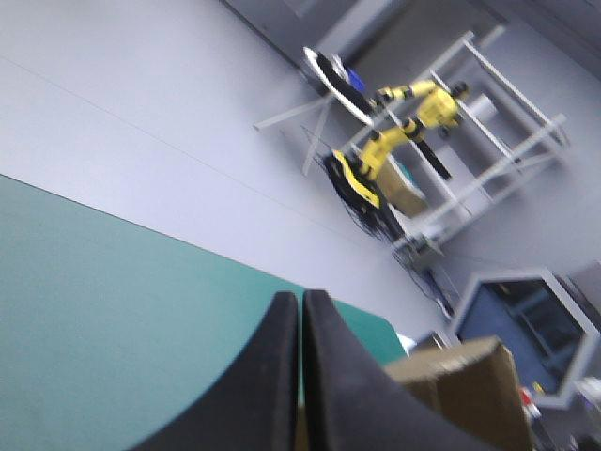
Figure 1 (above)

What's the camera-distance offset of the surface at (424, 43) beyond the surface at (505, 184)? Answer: 0.83 meters
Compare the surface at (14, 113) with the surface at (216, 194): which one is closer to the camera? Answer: the surface at (14, 113)
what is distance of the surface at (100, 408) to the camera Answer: 0.41 meters
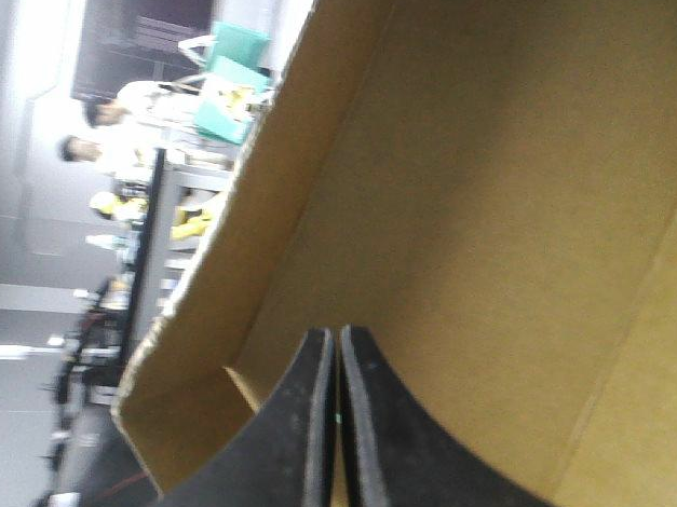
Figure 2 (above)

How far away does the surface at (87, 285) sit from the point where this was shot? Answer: 3.79 meters
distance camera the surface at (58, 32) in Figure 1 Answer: 2.49 meters
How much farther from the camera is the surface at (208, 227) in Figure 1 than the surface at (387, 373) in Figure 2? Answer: 2.23 meters
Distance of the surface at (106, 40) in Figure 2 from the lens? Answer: 3.97 meters
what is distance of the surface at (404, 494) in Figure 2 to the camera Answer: 0.06 meters
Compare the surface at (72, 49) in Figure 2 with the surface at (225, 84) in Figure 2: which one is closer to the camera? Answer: the surface at (225, 84) in Figure 2
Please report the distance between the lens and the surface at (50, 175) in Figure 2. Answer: 3.72 meters
